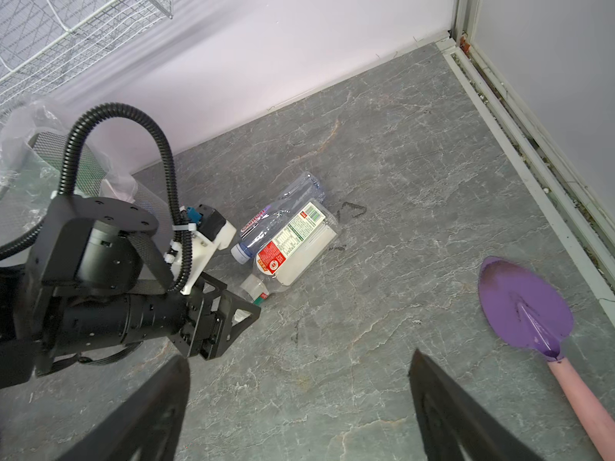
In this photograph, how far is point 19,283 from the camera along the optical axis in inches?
7.11

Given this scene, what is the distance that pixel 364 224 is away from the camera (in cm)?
41.4

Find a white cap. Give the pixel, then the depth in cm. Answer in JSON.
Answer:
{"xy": [240, 254], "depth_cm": 42.4}

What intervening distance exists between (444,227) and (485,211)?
5.6 centimetres

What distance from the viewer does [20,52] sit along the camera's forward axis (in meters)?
0.436

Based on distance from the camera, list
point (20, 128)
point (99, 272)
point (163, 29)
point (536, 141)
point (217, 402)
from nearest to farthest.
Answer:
1. point (99, 272)
2. point (20, 128)
3. point (217, 402)
4. point (536, 141)
5. point (163, 29)

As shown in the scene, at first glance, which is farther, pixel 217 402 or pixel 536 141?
pixel 536 141

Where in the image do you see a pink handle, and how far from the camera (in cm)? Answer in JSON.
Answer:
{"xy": [594, 411], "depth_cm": 24.7}

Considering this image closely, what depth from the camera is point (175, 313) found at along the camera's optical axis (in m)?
0.267

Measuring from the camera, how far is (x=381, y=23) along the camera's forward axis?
19.77 inches

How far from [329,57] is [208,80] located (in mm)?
263

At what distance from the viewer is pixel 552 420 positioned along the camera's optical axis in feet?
0.891

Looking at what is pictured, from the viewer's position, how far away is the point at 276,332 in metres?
0.395

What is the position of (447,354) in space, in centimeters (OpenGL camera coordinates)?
(16.6, -13.7, -31.8)

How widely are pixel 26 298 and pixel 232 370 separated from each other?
0.930 ft

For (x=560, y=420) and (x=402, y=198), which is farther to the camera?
(x=402, y=198)

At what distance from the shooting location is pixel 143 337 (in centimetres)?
24.6

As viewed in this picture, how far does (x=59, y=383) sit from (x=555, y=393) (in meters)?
0.783

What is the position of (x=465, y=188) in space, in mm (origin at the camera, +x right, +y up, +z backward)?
(229, 58, -383)
